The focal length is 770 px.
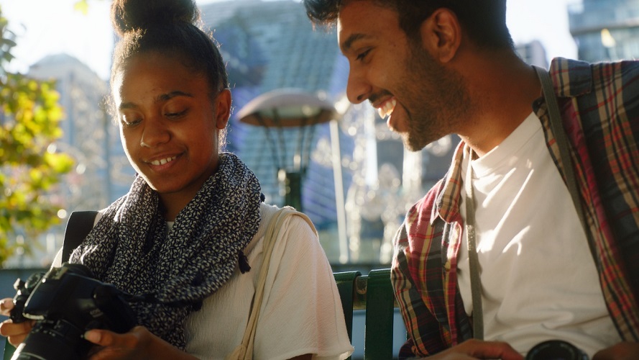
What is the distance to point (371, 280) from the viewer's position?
8.64 feet

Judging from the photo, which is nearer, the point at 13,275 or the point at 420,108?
the point at 420,108

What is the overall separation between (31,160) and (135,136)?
3.75 metres

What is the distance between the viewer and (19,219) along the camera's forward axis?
563 cm

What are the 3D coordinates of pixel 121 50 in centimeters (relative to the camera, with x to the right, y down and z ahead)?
(-70, -45, 271)

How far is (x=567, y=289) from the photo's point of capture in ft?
6.92

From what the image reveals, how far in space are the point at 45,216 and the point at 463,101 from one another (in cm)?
451

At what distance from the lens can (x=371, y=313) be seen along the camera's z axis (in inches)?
103

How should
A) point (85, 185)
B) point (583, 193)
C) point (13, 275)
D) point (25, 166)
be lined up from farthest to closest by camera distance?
point (85, 185), point (25, 166), point (13, 275), point (583, 193)

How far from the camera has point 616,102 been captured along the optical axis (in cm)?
209

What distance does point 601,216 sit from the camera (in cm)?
202

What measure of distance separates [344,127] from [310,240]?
13.5 metres

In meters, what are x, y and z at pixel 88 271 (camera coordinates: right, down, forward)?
(-0.62, 0.25, 2.08)

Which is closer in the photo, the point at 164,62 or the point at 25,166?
the point at 164,62

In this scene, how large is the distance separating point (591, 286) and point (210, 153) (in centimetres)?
129

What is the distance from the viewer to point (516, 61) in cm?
243

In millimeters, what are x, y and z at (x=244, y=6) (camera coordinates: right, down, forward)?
(-6803, -15731, 70250)

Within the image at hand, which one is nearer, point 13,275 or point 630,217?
point 630,217

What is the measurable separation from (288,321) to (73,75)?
24747mm

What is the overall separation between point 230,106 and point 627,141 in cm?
134

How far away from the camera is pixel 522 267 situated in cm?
216

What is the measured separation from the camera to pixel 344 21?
2.55 meters

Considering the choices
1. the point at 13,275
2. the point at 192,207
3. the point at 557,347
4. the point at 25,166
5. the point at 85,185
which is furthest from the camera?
the point at 85,185
